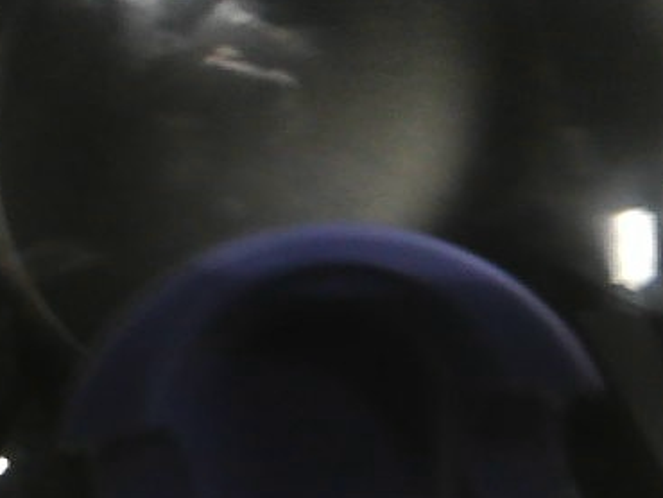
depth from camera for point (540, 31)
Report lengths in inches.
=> 8.0 inches
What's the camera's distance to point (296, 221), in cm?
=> 22.2 centimetres
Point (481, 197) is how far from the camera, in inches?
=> 8.8 inches
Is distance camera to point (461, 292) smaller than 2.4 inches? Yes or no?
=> No
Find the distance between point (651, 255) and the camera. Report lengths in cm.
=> 19.3 centimetres
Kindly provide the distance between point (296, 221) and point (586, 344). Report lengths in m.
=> 0.129 metres
